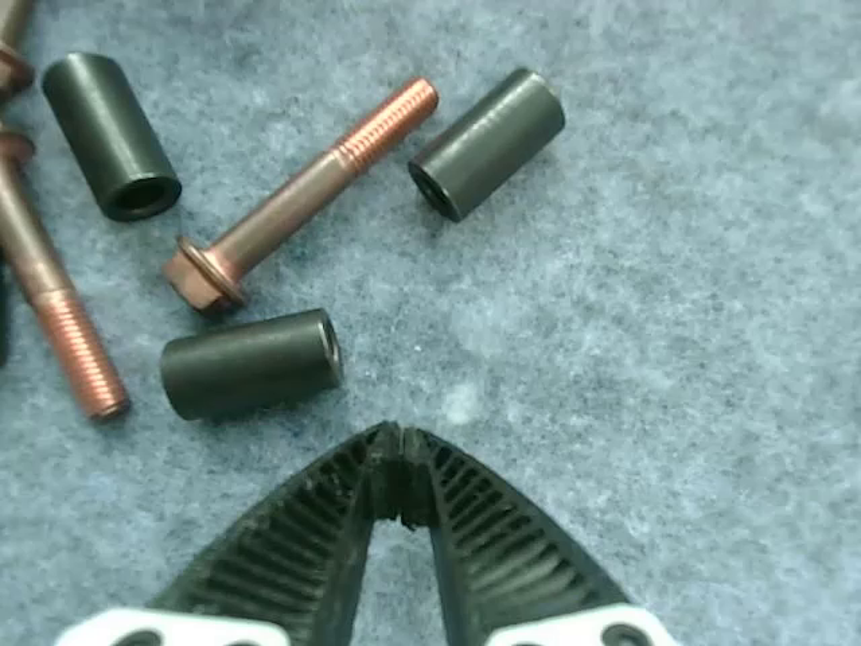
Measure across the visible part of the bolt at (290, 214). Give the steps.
True size ≈ 6.1 cm
Endpoints: (178, 292), (402, 139)
Size in the image = √((402 − 178)² + (292 − 139)²) = 271 px
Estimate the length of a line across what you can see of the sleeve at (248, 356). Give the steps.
True size ≈ 1.8 cm
Endpoints: (241, 324), (261, 409)
Size in the image = √((261 − 241)² + (409 − 324)²) = 87 px
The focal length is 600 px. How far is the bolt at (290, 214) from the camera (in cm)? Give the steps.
Distance = focal length × true size / size in the image = 600 × 6.1 / 271 = 13.5 cm
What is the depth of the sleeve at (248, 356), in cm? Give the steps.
Distance = focal length × true size / size in the image = 600 × 1.8 / 87 = 12.4 cm
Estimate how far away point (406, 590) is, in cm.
13.1
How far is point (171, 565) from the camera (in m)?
0.132
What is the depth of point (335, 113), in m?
0.148
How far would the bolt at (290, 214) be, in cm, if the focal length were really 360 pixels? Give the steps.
Distance = focal length × true size / size in the image = 360 × 6.1 / 271 = 8.1 cm
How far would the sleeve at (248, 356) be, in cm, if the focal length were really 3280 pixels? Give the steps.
Distance = focal length × true size / size in the image = 3280 × 1.8 / 87 = 67.9 cm
